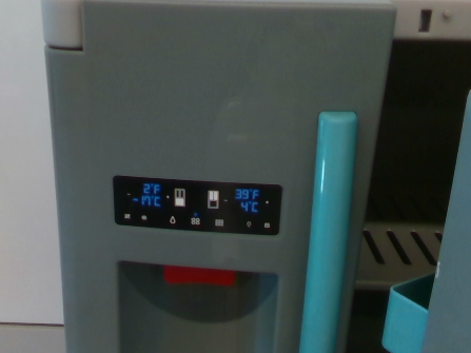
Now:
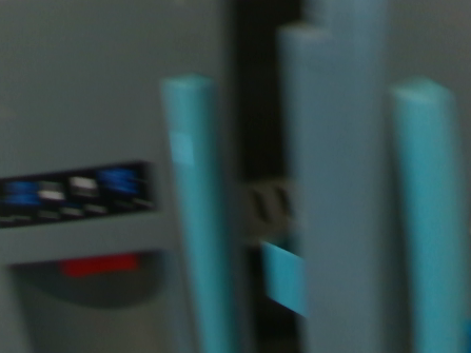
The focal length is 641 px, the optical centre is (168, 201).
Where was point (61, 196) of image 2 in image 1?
[188, 205]
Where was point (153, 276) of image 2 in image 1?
[247, 297]
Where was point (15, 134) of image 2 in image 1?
[161, 138]
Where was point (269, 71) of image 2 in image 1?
[415, 120]
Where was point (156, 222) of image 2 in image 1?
[274, 247]
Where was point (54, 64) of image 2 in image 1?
[216, 79]
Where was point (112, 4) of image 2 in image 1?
[288, 32]
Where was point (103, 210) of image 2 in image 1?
[224, 225]
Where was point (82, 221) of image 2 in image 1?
[201, 233]
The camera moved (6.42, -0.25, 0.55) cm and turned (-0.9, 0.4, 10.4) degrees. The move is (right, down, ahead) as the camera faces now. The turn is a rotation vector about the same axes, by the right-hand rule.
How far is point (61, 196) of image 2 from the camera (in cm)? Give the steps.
Same point in image 1: (188, 205)
Lens distortion: small
Without the rotation = (188, 205) rotated by (0.9, -0.4, -10.4) degrees = (183, 192)
Shift in x = 183 - 61 = 122 px
Pixels from centre = 183 - 168 = 15 px
Depth = (focal length × move right - pixels from centre × move ahead) / shift = (641 × 6.42 - 15 × 0.55) / 122 = (4115.22 - 8.25) / 122 = 4106.97 / 122 = 33.7 cm
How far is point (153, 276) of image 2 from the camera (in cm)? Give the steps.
Same point in image 1: (247, 297)
Lens distortion: small
Without the rotation = (247, 297) rotated by (0.9, -0.4, -10.4) degrees = (257, 271)
Shift in x = 257 - 153 = 104 px
Pixels from centre = 257 - 168 = 89 px
Depth = (focal length × move right - pixels from centre × move ahead) / shift = (641 × 6.42 - 89 × 0.55) / 104 = (4115.22 - 48.95) / 104 = 4066.27 / 104 = 39.1 cm
